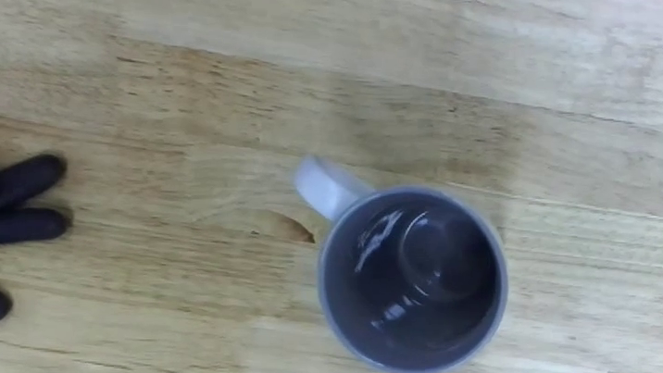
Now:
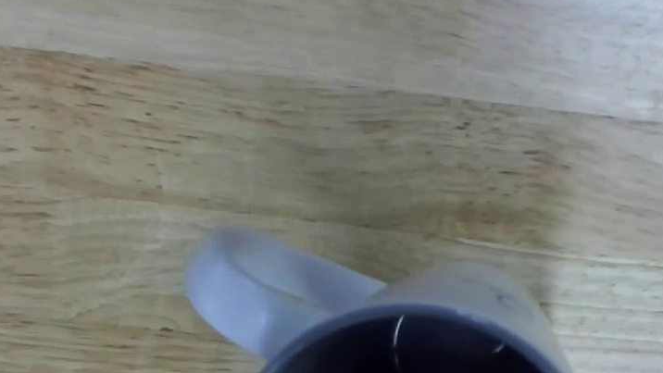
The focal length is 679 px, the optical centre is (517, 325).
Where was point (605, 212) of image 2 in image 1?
[541, 169]
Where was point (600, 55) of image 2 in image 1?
[540, 69]
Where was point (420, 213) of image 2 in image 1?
[423, 164]
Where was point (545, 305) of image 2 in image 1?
[501, 229]
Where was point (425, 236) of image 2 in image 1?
[425, 179]
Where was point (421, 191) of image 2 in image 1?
[424, 149]
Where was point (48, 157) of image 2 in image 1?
[188, 116]
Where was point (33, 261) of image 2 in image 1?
[172, 183]
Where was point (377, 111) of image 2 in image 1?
[399, 97]
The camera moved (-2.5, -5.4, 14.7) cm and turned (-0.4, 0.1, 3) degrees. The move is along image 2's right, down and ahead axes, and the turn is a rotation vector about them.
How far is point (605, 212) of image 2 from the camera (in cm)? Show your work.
Same point in image 1: (541, 169)
Lens distortion: small
Corrected for the turn = (541, 169) rotated by (0.4, -0.1, -3) degrees = (532, 163)
Shift in x = 532 − 605 = -73 px
Pixels from centre = 532 − 517 = 15 px
Depth = (focal length × move right − pixels from centre × move ahead) ÷ shift = (679 × (-2.5) − 15 × 14.7) ÷ (-73) = (-1697.5 − 220.5) ÷ (-73) = -1918 ÷ (-73) = 26.3 cm
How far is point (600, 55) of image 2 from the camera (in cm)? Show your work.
Same point in image 1: (540, 69)
Lens distortion: small
Corrected for the turn = (540, 69) rotated by (0.4, -0.1, -3) degrees = (525, 63)
Shift in x = 525 − 600 = -75 px
Pixels from centre = 525 − 517 = 8 px
Depth = (focal length × move right − pixels from centre × move ahead) ÷ shift = (679 × (-2.5) − 8 × 14.7) ÷ (-75) = (-1697.5 − 117.6) ÷ (-75) = -1815.1 ÷ (-75) = 24.2 cm
